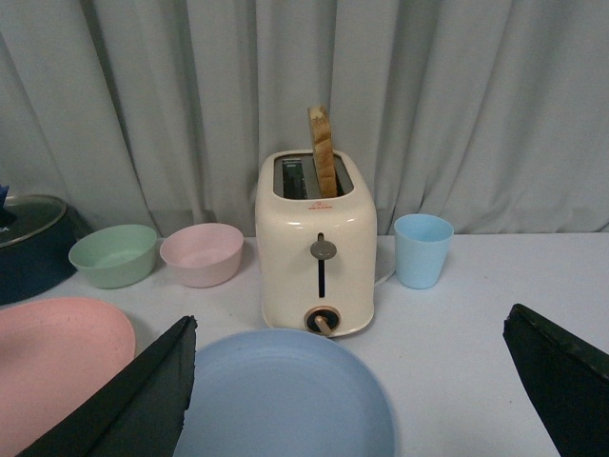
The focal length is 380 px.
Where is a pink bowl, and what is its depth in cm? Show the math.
Pixel: (202, 254)
Edges: (161, 255), (241, 255)
Size in pixels = 241 − 161 = 80 px
Physical size ≈ 11.2 cm
Depth = focal length × physical size / size in pixels = 380 × 11.2 / 80 = 53.2 cm
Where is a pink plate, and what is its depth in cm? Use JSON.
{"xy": [64, 347], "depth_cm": 43.2}
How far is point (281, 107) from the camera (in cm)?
50.6
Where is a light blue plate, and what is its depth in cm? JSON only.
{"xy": [278, 392], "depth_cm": 37.3}
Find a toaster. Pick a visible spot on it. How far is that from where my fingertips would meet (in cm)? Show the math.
Where the fingertips would meet: pixel (334, 318), depth ≈ 10.0 cm
Toaster: pixel (316, 242), depth ≈ 35.9 cm
Ahead = object depth − fingertip depth = 35.9 − 10.0 = 25.9 cm
Right of the fingertips ≈ 0.3 cm
Down from the fingertips ≈ -1.4 cm
Distance = √(ahead² + right² + down²) = √(25.9² + 0.3² + (-1.4)²) = 25.9 cm
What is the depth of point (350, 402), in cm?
35.7
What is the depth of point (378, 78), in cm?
47.1
